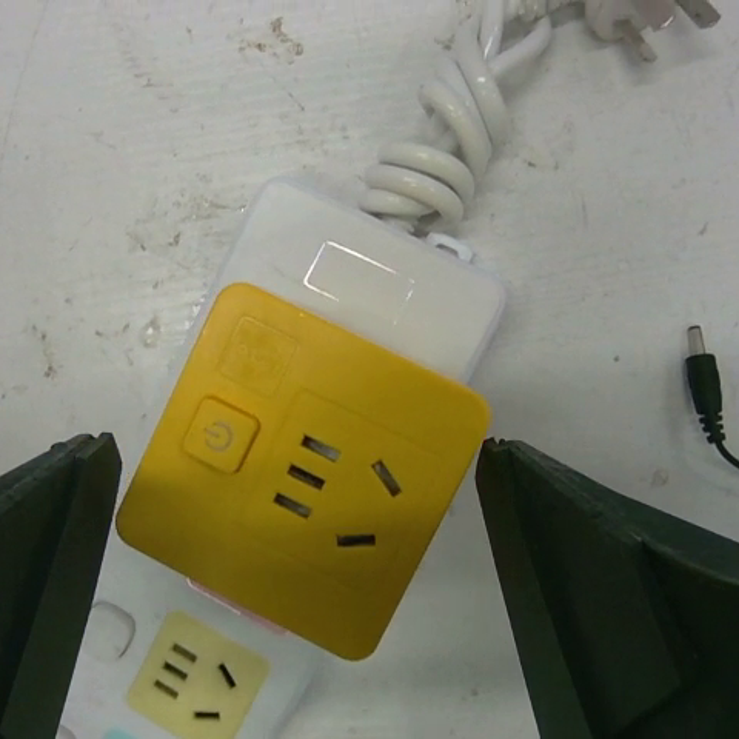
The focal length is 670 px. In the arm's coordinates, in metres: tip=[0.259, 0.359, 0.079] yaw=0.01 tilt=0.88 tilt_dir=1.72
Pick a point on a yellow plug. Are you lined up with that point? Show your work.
Yellow plug: at (316, 439)
Spot straight below the gripper: (295, 450)
Error right in the picture ≈ 0.007 m
Error up in the picture ≈ 0.004 m
Picture right, in the arm's axes = (cos(yaw), sin(yaw)) = (cos(0.01), sin(0.01)) = (1.000, 0.010)
Picture up, in the arm's axes = (-sin(yaw), cos(yaw)) = (-0.010, 1.000)
Move = error right × picture right + error up × picture up = 0.007 × (1.000, 0.010) + 0.004 × (-0.010, 1.000) = (0.007, 0.004) m
New position = tip + move = (0.259, 0.359) + (0.007, 0.004) = (0.266, 0.363) m
Length of the move = √(0.007² + 0.004²) = 0.008 m
Lined up (within 0.02 m)? 0.008 < 0.02, so yes
